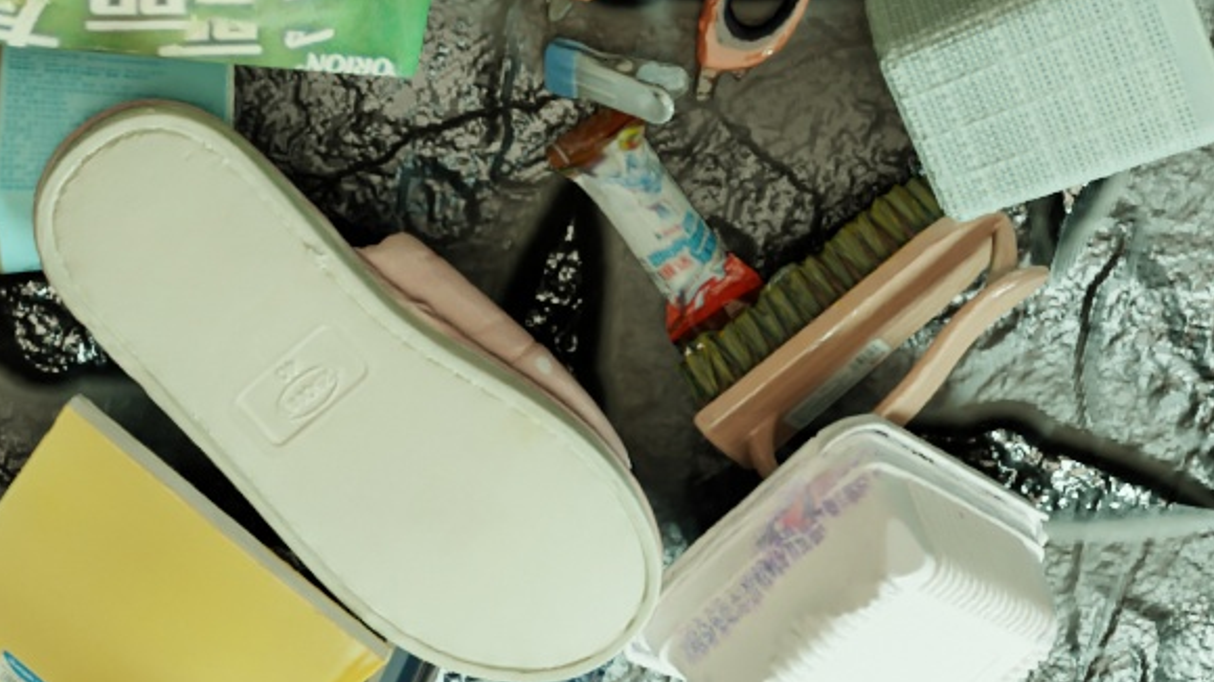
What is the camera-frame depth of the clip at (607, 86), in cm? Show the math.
Edge pixels: (543, 60), (686, 93)
Physical span across the line of sight ≈ 5.7 cm
Span in the image = sqrt((686 - 543)^2 + (93 - 60)^2) = 147 px
Focal length ≈ 1920 px
Depth = focal length * physical span / span in the image = 1920 * 5.7 / 147 = 74.4 cm
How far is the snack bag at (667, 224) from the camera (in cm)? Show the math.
Edge pixels: (576, 123), (724, 320)
Physical span across the line of sight ≈ 9.9 cm
Span in the image = sqrt((724 - 576)^2 + (320 - 123)^2) = 246 px
Depth = focal length * physical span / span in the image = 1920 * 9.9 / 246 = 77.3 cm
